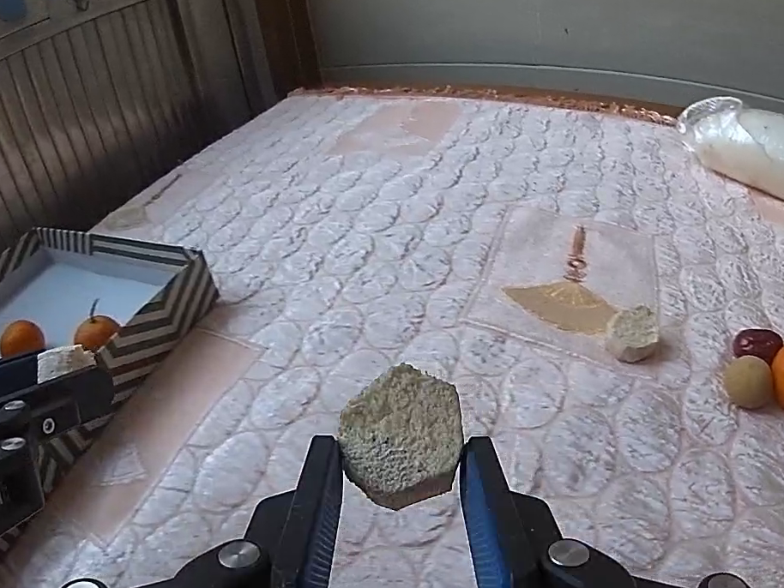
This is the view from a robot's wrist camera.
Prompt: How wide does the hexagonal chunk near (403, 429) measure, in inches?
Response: 1.1 in

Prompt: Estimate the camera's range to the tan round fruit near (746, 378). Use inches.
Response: 7.9 in

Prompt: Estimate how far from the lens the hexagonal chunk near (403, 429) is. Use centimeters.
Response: 11.6 cm

